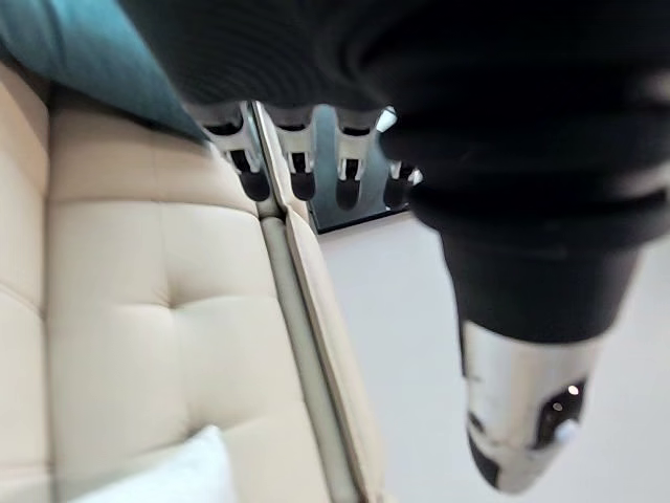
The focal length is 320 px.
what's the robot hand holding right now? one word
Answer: nothing
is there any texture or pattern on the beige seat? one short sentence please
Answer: it has seams and a tufted dimple where the creases meet.
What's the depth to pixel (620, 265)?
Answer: 2.0 inches
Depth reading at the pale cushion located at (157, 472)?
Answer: 14.6 inches
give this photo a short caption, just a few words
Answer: robot hand above a beige sofa
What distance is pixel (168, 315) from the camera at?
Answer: 19.0 inches
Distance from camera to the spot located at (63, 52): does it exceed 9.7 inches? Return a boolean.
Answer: true
